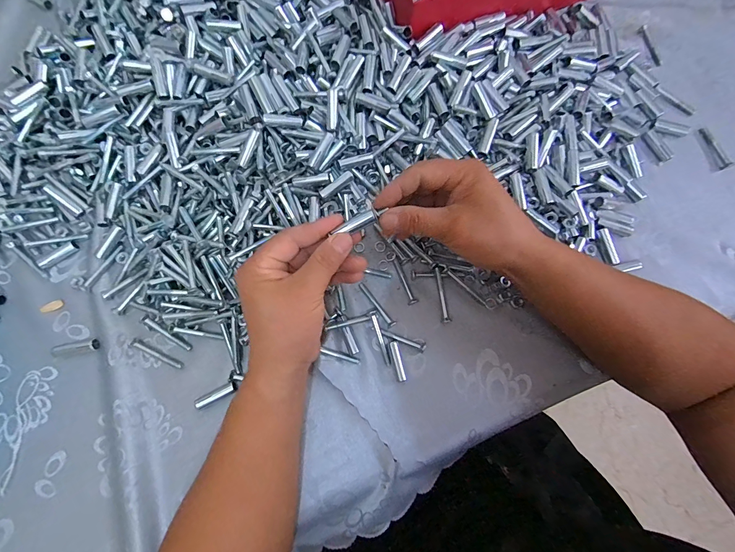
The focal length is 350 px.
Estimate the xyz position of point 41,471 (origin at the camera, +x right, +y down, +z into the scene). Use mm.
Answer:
(-303, 181, 323)

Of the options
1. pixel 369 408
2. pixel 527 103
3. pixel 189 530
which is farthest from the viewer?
pixel 527 103

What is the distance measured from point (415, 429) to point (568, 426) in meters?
1.010

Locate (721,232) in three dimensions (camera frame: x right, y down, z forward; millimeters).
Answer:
(386, -48, 380)

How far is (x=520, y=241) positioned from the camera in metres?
0.274

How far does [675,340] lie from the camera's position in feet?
0.905

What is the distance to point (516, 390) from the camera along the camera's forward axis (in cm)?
34.3

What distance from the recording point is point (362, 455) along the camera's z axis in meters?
0.326

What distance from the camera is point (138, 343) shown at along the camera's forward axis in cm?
34.7

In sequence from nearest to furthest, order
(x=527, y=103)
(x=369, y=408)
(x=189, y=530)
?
(x=189, y=530) → (x=369, y=408) → (x=527, y=103)

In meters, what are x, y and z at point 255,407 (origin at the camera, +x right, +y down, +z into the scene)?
(-0.084, 0.099, 0.262)

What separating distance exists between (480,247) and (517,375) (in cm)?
15.3

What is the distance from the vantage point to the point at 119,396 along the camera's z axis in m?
0.334

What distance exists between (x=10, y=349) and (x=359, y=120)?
425 millimetres

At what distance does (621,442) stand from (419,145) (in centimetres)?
112.1

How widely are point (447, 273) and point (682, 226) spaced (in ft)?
0.878

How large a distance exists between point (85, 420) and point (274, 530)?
0.216 meters

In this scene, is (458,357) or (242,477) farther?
(458,357)

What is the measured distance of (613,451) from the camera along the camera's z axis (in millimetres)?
1028

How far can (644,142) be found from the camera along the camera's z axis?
0.403m

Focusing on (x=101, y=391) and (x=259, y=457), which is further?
(x=101, y=391)

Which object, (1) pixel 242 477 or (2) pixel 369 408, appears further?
(2) pixel 369 408

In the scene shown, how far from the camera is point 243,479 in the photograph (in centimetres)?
25.5
